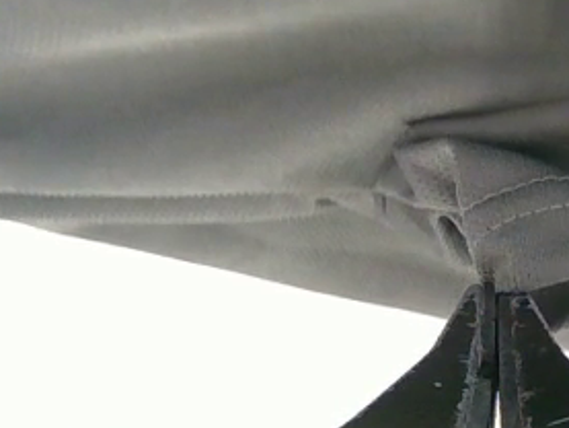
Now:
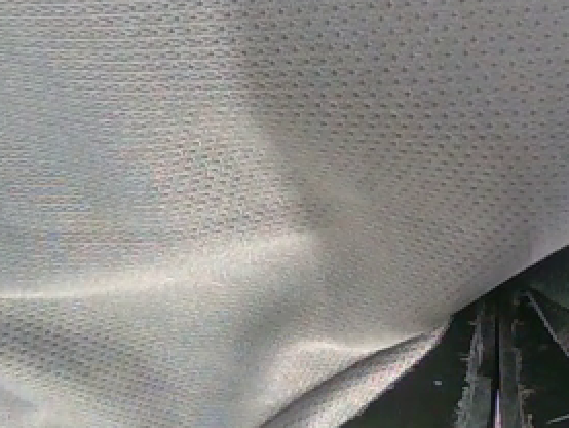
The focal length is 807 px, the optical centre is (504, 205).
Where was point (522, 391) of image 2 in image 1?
on the gripper
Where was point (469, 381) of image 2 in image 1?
on the gripper
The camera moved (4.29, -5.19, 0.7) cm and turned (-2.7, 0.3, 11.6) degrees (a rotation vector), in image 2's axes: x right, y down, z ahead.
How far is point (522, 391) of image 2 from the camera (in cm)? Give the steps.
Match in image 1: it moves with the camera, so can't triangulate
Estimated depth ≈ 9.3 cm
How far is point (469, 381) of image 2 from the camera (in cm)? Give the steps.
Match in image 1: it moves with the camera, so can't triangulate
Estimated depth ≈ 9.7 cm
